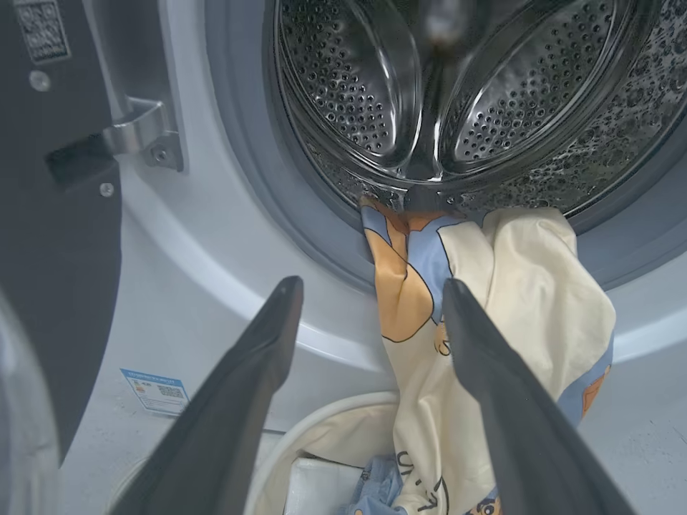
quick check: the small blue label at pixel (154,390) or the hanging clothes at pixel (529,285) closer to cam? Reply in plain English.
Closer: the hanging clothes
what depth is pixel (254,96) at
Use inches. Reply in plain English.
Around 7.8 inches.
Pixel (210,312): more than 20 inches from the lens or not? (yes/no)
no
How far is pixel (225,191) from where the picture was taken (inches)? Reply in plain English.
9.6 inches.
